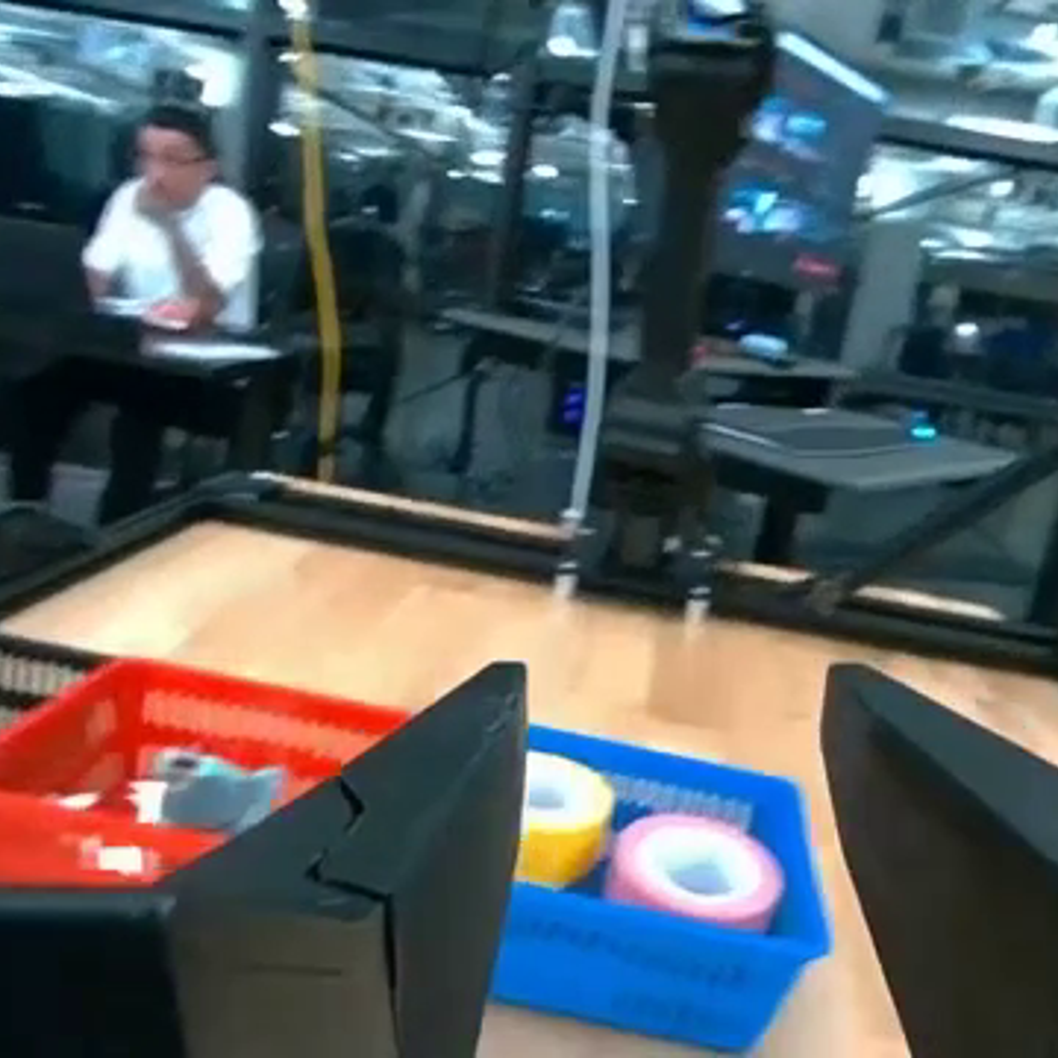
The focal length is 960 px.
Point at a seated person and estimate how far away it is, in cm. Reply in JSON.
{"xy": [168, 248], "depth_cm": 241.5}
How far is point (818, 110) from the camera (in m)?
1.516
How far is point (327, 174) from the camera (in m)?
3.401
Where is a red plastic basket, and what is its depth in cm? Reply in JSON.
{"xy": [80, 839], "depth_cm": 31.5}
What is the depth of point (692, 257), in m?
0.686
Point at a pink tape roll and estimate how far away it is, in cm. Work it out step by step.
Pixel: (695, 871)
Edges: (613, 849), (783, 887)
Span in the image = √((783 - 613)² + (887 - 849)²) = 174 px
Real span ≈ 6.2 cm
Distance from the camera = focal length · real span / span in the image = 960 · 6.2 / 174 = 34.2 cm
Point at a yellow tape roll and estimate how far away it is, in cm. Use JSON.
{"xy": [562, 818], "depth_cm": 36.4}
